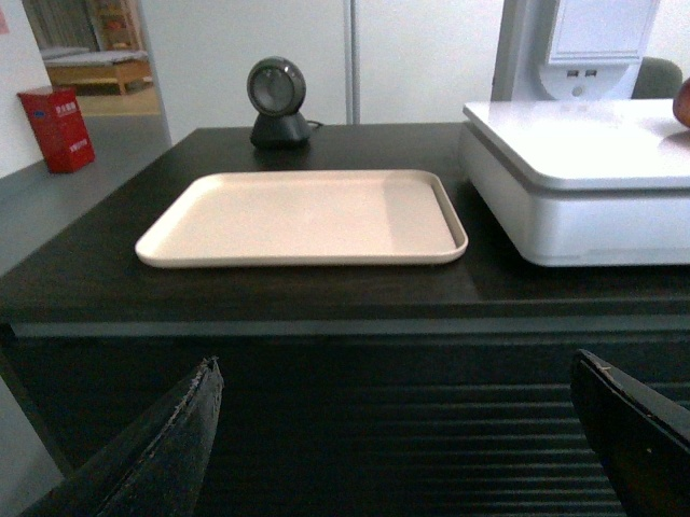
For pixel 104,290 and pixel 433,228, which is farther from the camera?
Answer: pixel 433,228
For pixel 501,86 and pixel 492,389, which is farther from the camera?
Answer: pixel 501,86
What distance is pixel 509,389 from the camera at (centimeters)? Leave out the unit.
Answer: 36.1
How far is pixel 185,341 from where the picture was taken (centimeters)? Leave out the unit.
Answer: 35.7
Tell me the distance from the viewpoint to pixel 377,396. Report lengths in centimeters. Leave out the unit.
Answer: 36.5
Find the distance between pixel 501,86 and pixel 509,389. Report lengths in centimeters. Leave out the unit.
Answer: 47.7
